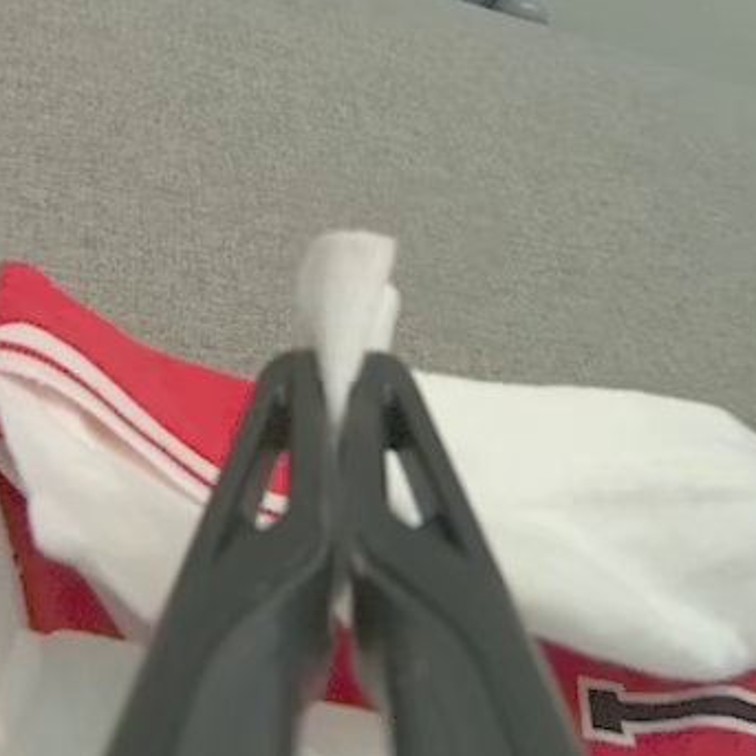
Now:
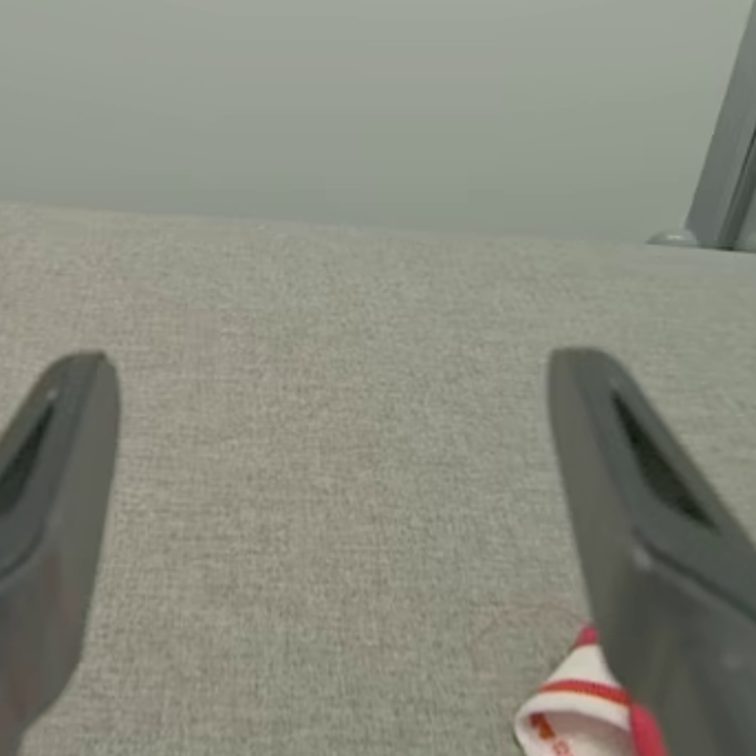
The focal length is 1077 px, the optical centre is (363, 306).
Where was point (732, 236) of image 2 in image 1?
out of view
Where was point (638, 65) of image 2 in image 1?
out of view
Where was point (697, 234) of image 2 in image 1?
out of view
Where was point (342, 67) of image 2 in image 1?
out of view
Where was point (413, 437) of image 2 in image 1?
[142, 157]
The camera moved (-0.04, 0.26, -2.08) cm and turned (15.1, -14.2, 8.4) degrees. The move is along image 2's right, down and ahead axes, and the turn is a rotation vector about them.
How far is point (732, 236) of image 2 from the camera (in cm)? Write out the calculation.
Same point in image 1: out of view, so can't triangulate
Depth by eye ~ 78.3 cm
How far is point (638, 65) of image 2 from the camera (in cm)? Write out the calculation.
Same point in image 1: out of view, so can't triangulate
Depth by eye ~ 70.5 cm
